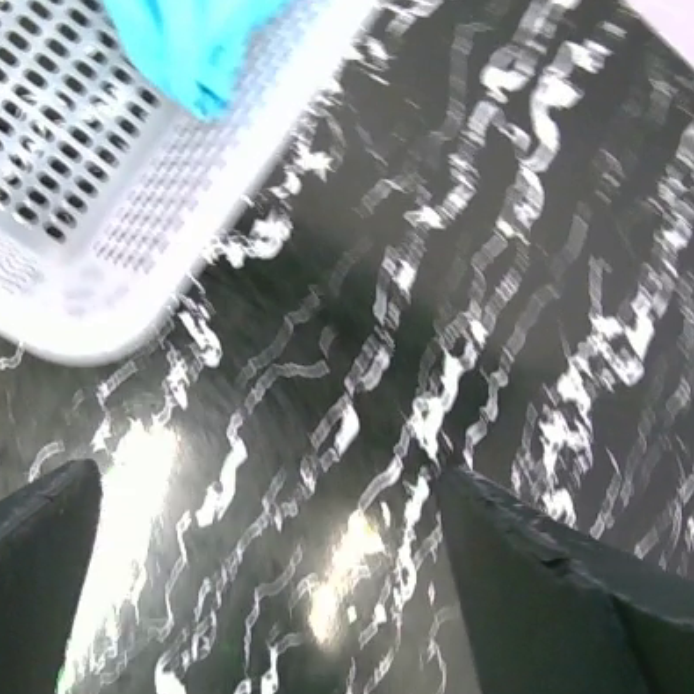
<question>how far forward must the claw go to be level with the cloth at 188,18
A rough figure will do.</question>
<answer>9 inches</answer>
